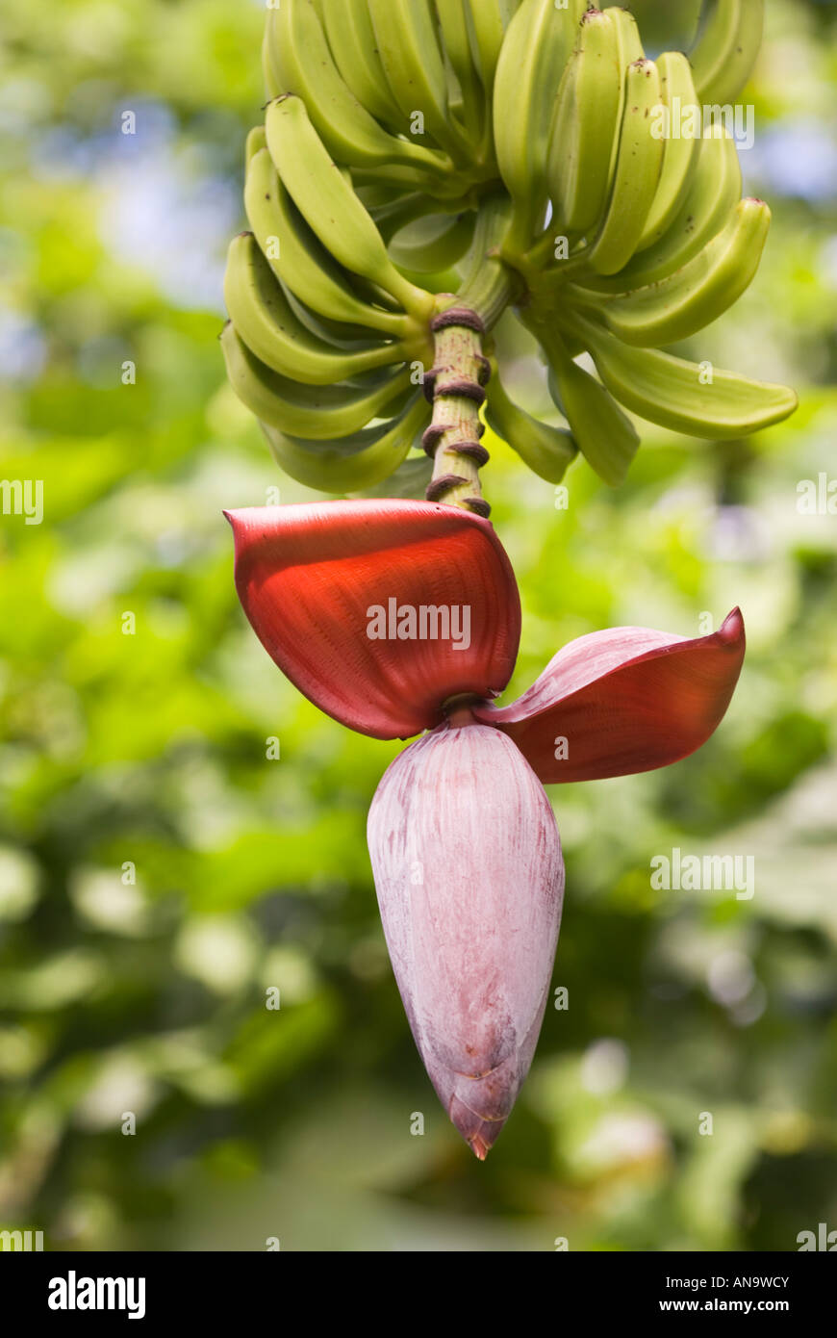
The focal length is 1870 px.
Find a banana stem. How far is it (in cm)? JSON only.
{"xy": [456, 410], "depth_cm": 96.2}
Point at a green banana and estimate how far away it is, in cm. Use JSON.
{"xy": [586, 124], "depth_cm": 103.8}
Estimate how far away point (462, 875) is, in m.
0.89
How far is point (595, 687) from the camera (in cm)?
92.3
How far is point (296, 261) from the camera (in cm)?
106.0
